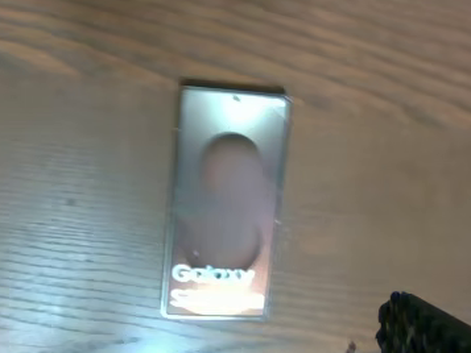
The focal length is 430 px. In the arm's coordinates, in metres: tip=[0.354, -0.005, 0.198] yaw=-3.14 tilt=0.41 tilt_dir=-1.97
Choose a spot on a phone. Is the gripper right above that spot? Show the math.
Phone: pixel (232, 137)
Spot straight below the gripper: (129, 189)
Error right in the picture: about 0.072 m
Error up in the picture: about 0.037 m
Picture right, in the arm's axes = (cos(yaw), sin(yaw)) = (cos(-3.14), sin(-3.14)) = (-1.000, -0.002)
Picture up, in the arm's axes = (-sin(yaw), cos(yaw)) = (0.002, -1.000)
Move = error right * picture right + error up * picture up = 0.072 * (-1.000, -0.002) + 0.037 * (0.002, -1.000) = (-0.072, -0.037) m
Goal = tip + move = (0.354, -0.005) + (-0.072, -0.037) = (0.282, -0.042) m
Distance to move = sqrt((-0.072)^2 + (-0.037)^2) = 0.081 m
Lined up (within 0.02 m)? 0.081 >= 0.02, so no
